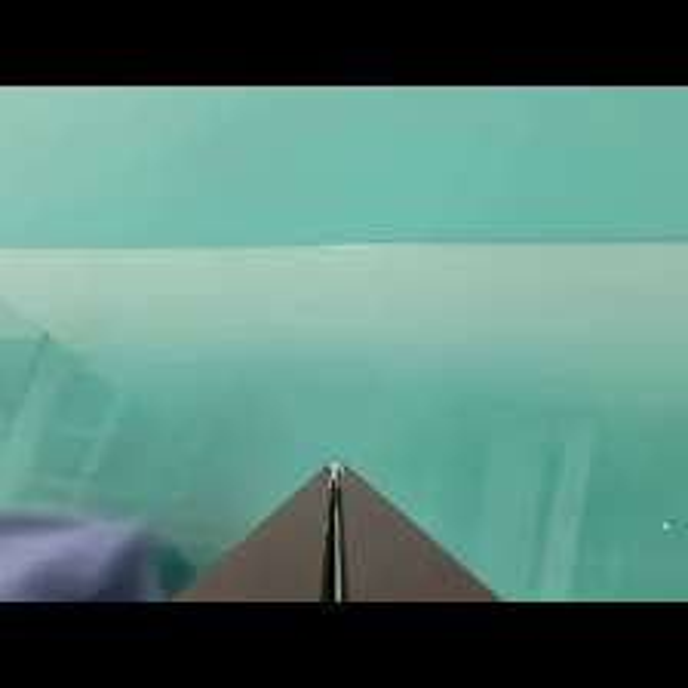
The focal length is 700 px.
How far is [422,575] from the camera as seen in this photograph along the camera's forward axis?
4.32 inches

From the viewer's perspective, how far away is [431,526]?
55.0cm

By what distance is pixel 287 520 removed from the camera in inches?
5.29

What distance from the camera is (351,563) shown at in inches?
5.25

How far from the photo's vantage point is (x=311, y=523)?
133 mm

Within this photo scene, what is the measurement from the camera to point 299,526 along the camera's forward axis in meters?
0.131

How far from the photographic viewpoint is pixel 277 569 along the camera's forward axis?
0.113 meters

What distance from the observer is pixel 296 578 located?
111 millimetres
